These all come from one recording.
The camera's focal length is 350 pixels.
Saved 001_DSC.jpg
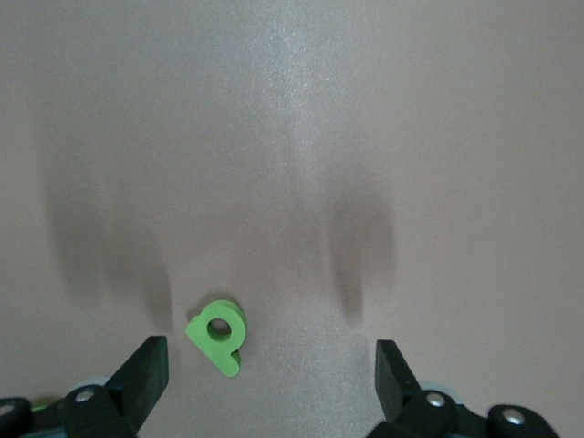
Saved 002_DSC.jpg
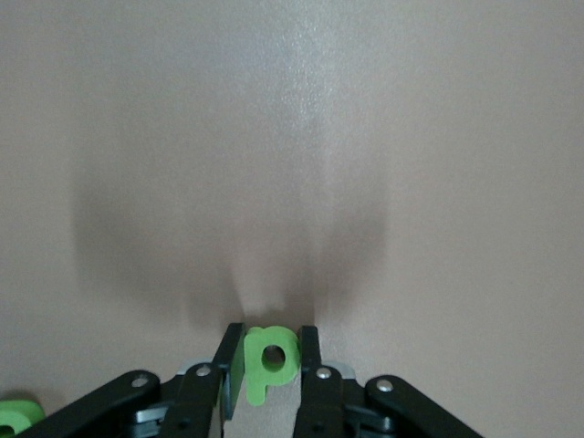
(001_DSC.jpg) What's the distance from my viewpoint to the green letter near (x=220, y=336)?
Close to 16.8 centimetres.

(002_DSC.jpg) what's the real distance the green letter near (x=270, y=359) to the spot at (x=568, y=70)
Somewhere around 18.3 centimetres.

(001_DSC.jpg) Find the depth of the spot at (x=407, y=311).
Its depth is about 17.2 centimetres.

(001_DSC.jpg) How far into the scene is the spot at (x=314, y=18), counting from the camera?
Roughly 15.8 centimetres.

